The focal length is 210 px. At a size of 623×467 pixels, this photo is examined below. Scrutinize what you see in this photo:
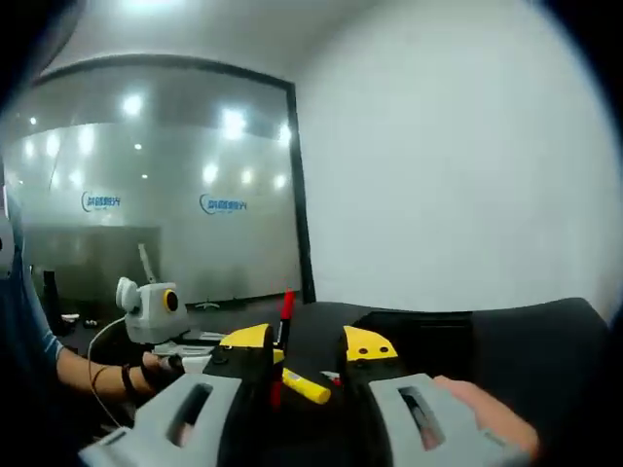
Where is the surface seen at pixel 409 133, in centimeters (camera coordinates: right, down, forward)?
(37.0, -36.9, 64.1)

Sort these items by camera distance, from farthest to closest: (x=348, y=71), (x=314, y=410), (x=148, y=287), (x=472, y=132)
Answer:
(x=348, y=71), (x=472, y=132), (x=314, y=410), (x=148, y=287)

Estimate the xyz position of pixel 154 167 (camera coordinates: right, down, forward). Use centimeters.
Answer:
(-72.8, -30.3, 72.7)

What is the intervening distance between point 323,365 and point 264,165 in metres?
1.005

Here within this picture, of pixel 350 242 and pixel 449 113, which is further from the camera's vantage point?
pixel 350 242

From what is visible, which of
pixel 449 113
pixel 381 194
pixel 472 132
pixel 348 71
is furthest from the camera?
pixel 348 71

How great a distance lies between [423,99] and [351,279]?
0.812m

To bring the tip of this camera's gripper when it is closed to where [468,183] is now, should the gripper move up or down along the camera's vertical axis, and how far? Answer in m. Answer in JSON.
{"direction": "up", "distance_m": 0.207}

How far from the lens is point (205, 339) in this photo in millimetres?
208

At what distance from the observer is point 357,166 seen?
85.2 centimetres

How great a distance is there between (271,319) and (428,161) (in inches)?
32.61

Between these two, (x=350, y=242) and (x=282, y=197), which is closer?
(x=350, y=242)

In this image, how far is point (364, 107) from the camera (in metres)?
0.800

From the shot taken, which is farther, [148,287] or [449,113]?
[449,113]

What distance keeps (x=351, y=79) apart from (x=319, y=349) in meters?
1.175

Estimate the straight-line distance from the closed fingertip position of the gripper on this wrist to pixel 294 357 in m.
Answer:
0.371

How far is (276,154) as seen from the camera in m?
1.138

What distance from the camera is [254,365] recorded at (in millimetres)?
64

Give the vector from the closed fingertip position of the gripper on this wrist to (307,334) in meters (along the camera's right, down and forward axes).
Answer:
(-0.020, 0.252, 0.443)

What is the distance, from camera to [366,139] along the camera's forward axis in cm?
80.5

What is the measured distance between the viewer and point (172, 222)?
0.769m

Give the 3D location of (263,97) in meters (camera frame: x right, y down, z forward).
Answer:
(-0.311, -0.899, 1.136)

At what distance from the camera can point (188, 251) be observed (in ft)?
2.616

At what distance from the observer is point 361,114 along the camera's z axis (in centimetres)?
81.6

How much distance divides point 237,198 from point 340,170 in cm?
52.0

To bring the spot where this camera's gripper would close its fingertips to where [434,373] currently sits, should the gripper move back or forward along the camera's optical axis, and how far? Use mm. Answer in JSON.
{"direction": "forward", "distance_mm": 104}

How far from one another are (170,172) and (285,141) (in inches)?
27.82
